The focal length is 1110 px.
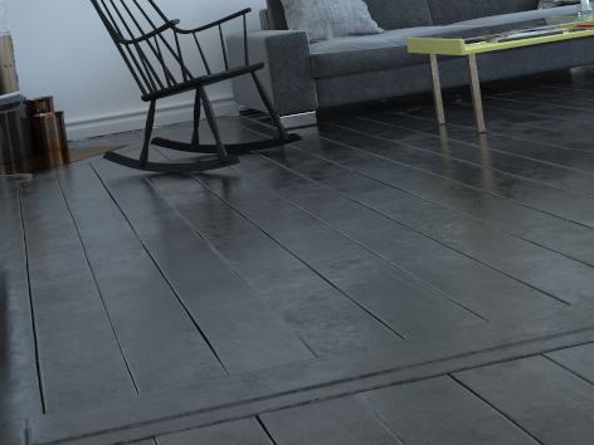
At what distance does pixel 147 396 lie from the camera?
6.79 feet

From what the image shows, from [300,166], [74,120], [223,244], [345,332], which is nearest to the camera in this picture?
[345,332]

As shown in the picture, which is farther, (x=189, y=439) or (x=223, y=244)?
(x=223, y=244)

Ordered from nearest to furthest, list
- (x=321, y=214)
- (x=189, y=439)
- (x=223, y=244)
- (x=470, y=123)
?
(x=189, y=439), (x=223, y=244), (x=321, y=214), (x=470, y=123)

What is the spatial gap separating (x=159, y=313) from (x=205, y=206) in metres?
1.25

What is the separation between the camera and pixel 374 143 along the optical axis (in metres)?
4.72

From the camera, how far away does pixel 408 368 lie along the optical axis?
2046 mm

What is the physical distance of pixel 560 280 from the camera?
246cm

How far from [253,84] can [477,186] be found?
2559 mm

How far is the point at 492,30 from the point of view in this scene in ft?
26.4

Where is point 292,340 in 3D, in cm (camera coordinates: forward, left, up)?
(229, 1, -23)

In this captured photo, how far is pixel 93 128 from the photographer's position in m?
6.44

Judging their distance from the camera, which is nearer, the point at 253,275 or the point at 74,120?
the point at 253,275

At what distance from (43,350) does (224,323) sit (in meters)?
0.39

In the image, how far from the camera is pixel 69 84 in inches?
251

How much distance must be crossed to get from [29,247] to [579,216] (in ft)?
5.49

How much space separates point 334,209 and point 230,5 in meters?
3.33

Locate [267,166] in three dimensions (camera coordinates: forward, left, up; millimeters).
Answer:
(4509, 120, 226)

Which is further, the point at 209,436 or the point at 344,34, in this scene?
the point at 344,34

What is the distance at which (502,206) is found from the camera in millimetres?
3229

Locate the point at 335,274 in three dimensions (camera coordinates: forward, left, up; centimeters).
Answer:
(274, -9, -12)

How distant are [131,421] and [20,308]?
951 millimetres

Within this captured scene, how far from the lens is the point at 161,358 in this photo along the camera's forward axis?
228 cm
